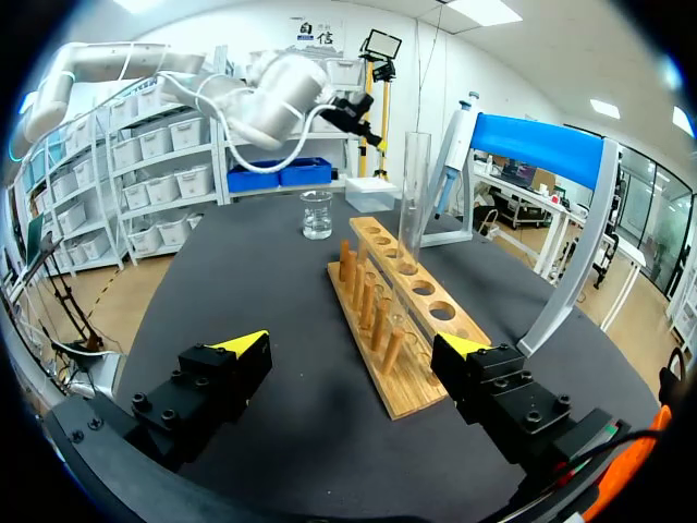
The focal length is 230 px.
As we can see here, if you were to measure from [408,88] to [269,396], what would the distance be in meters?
2.821

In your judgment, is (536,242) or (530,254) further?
(536,242)

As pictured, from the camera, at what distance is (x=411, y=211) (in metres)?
0.178

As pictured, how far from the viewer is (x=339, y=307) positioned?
28.7cm

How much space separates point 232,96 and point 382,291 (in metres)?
0.405

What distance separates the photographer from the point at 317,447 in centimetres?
13.5

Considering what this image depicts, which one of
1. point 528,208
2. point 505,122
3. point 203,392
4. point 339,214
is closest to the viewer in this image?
point 203,392

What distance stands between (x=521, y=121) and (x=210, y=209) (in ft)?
2.602

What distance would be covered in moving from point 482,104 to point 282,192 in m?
2.955

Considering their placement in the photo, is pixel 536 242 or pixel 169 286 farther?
pixel 536 242

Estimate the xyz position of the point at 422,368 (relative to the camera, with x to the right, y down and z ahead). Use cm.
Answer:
(6.6, 10.9, 19.3)

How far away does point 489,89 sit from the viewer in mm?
2254

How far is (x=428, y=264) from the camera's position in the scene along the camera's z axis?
382 millimetres

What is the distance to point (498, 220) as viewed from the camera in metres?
2.859

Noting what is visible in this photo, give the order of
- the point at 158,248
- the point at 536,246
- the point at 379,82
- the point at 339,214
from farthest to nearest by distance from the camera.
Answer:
the point at 536,246
the point at 379,82
the point at 158,248
the point at 339,214

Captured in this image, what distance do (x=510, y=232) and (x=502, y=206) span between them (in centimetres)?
44.2

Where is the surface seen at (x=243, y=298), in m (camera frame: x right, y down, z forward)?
(-0.152, 0.061, 0.290)

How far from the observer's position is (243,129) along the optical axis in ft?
1.003

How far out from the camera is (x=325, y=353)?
0.225 metres

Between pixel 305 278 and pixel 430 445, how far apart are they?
27.4cm

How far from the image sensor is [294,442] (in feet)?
0.447

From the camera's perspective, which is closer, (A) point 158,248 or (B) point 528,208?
(A) point 158,248

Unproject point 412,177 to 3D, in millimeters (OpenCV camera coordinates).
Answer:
(45, -58, 163)
